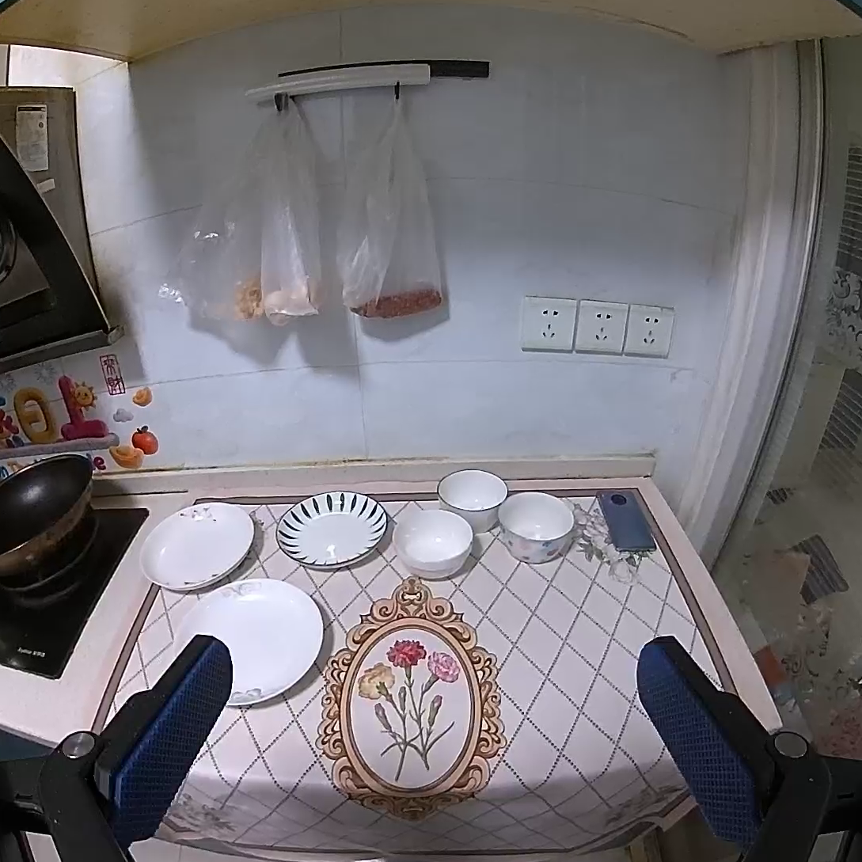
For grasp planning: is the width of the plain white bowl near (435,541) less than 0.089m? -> no
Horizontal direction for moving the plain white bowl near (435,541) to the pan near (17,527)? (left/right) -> left
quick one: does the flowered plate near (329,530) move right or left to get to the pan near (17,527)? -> left
